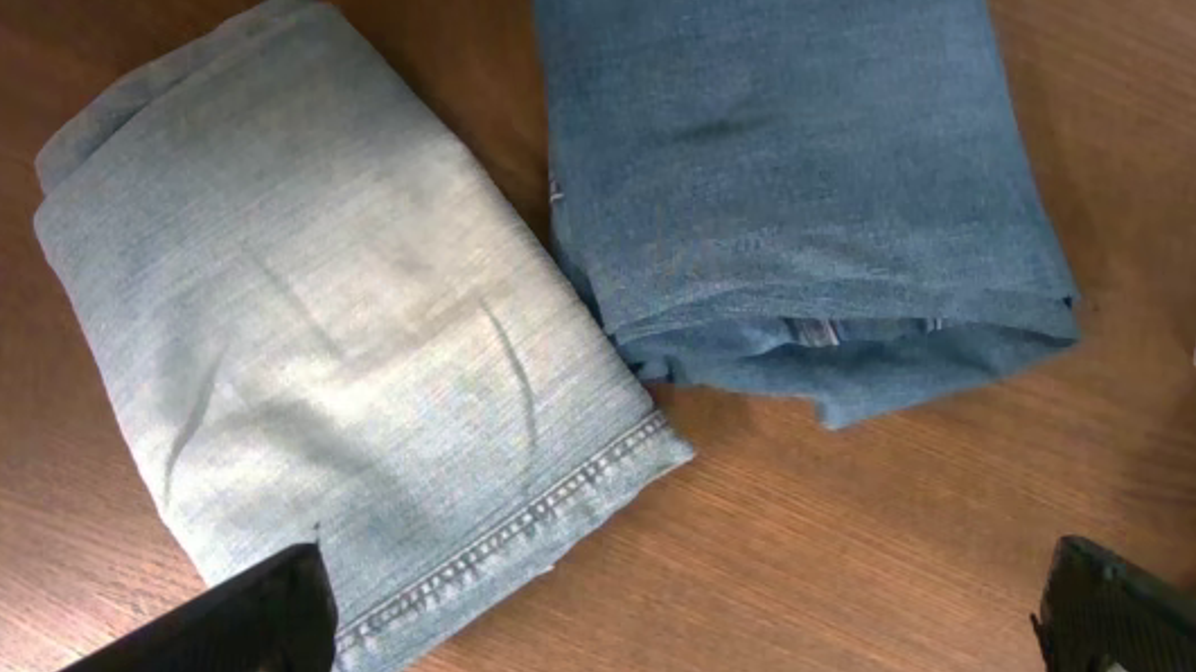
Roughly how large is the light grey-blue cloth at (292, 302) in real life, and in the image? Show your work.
Physical size ≈ 24.1 cm
Endpoints: (128, 77), (506, 595)
Size in pixels = √((506 − 128)² + (595 − 77)²) = 641 px
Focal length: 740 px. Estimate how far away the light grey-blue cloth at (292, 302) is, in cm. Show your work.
Depth = focal length × physical size ÷ size in pixels = 740 × 24.1 ÷ 641 = 27.8 cm
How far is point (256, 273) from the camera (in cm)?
26.9
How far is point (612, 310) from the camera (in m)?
0.265
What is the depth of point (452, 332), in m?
0.272
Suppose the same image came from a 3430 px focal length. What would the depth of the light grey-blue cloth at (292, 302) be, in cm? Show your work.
Depth = focal length × physical size ÷ size in pixels = 3430 × 24.1 ÷ 641 = 129.0 cm
